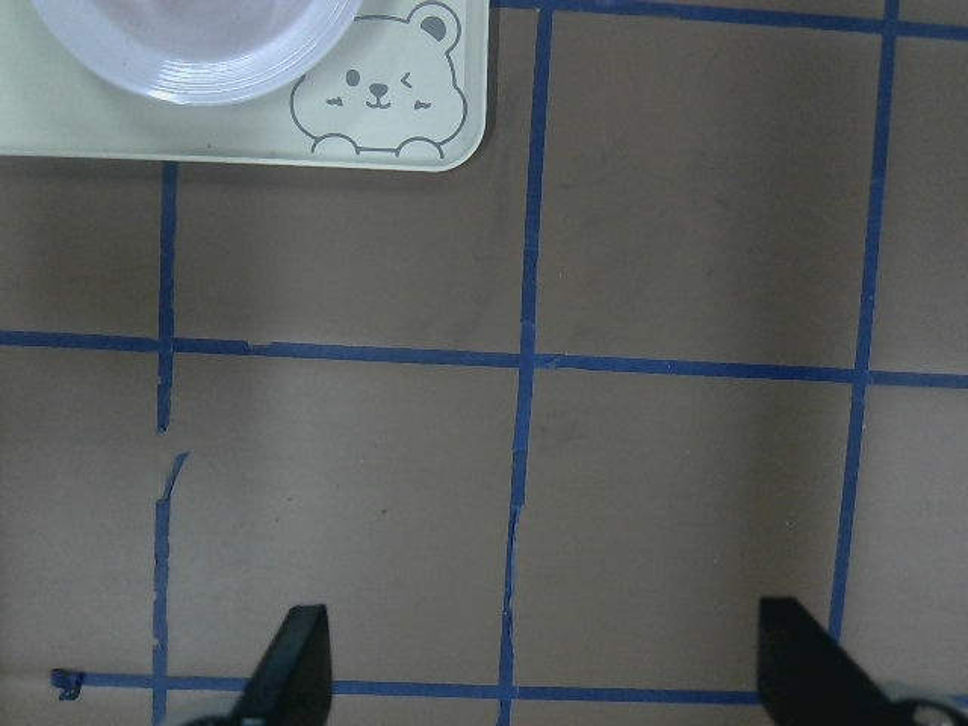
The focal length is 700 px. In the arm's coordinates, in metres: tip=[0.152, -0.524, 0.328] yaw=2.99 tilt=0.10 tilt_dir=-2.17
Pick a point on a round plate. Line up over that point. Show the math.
Round plate: pixel (179, 52)
Spot straight below the gripper: (486, 434)
Gap right in the image ≈ -0.195 m
Gap up in the image ≈ 0.259 m
Image right, in the arm's axes = (cos(yaw), sin(yaw)) = (cos(2.99), sin(2.99)) = (-0.989, 0.151)
Image up, in the arm's axes = (-sin(yaw), cos(yaw)) = (-0.151, -0.989)
Move = gap right * image right + gap up * image up = -0.195 * (-0.989, 0.151) + 0.259 * (-0.151, -0.989) = (0.154, -0.286) m
Target = tip + move = (0.152, -0.524) + (0.154, -0.286) = (0.306, -0.810) m
Length of the move = sqrt(0.154^2 + (-0.286)^2) = 0.325 m
Lined up before the move (within 0.02 m)? 0.325 >= 0.02, so no
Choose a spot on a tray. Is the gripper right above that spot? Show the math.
Tray: pixel (395, 99)
Spot straight below the gripper: (486, 434)
Gap right in the image ≈ -0.056 m
Gap up in the image ≈ 0.228 m
Image right, in the arm's axes = (cos(yaw), sin(yaw)) = (cos(2.99), sin(2.99)) = (-0.989, 0.151)
Image up, in the arm's axes = (-sin(yaw), cos(yaw)) = (-0.151, -0.989)
Move = gap right * image right + gap up * image up = -0.056 * (-0.989, 0.151) + 0.228 * (-0.151, -0.989) = (0.021, -0.234) m
Target = tip + move = (0.152, -0.524) + (0.021, -0.234) = (0.173, -0.758) m
Length of the move = sqrt(0.021^2 + (-0.234)^2) = 0.235 m
Lined up (within 0.02 m)? 0.235 >= 0.02, so no
